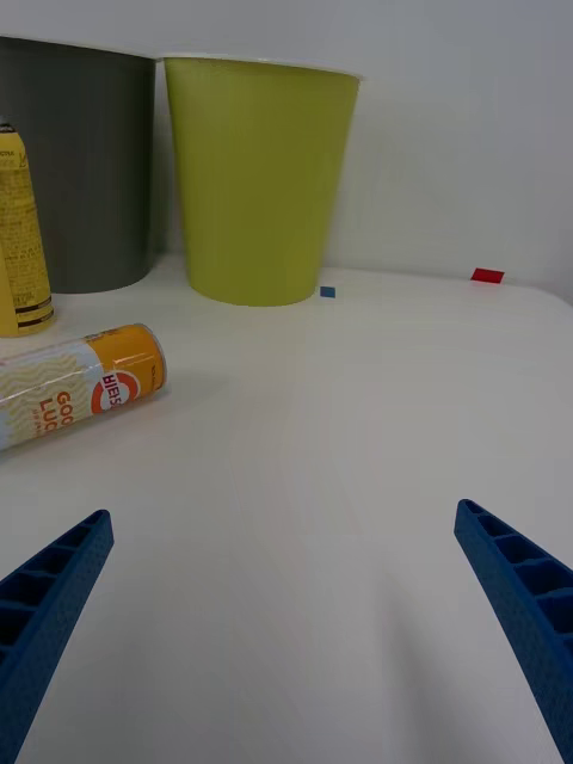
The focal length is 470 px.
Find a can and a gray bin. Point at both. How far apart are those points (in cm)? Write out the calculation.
Can: at (74, 384), depth ≈ 29.1 cm
Gray bin: at (78, 167), depth ≈ 43.9 cm
Offset across the image ≈ 21.5 cm
Depth offset = 43.9 − 29.1 = 14.8 cm
Total distance = √(offset across the image² + depth offset²) = √(21.5² + 14.8²) = 26.1 cm
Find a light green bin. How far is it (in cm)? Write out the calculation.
Pixel: (260, 179)
Edges: (243, 304), (262, 64)
Size in the image = √((262 − 243)² + (304 − 64)²) = 241 px
Physical size ≈ 22.4 cm
Depth = focal length × physical size ÷ size in the image = 470 × 22.4 ÷ 241 = 43.7 cm
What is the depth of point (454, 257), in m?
0.67
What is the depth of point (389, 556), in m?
0.25
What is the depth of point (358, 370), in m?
0.42
